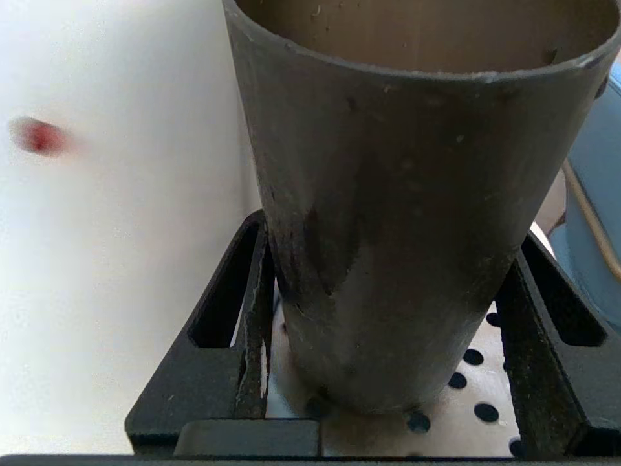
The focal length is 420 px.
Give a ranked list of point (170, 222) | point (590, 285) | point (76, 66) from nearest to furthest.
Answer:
point (76, 66)
point (170, 222)
point (590, 285)

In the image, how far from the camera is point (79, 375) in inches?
6.56

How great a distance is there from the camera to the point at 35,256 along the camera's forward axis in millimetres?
132

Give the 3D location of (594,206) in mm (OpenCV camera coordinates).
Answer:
(468, -44, 659)

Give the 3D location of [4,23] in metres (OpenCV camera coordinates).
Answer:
(-0.065, -0.045, 0.096)

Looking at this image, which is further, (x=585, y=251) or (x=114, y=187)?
(x=585, y=251)

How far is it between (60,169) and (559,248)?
920 millimetres

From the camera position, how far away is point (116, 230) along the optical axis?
0.132 m

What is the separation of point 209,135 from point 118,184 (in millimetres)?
29

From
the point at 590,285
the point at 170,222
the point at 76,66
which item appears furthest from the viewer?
the point at 590,285

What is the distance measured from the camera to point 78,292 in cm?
14.3

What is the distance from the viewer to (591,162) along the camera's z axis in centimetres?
67.9

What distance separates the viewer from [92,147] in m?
0.115

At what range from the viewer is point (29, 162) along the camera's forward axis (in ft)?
0.373

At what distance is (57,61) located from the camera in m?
0.102

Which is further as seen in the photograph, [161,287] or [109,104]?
[161,287]

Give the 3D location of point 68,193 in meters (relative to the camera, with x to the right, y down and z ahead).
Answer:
(-0.066, -0.011, 0.121)

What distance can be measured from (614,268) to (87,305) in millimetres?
647

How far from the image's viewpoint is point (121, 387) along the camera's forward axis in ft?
0.571

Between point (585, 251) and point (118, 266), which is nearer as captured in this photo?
point (118, 266)

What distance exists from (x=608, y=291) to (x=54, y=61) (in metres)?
0.720

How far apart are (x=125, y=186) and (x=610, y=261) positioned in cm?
65.5
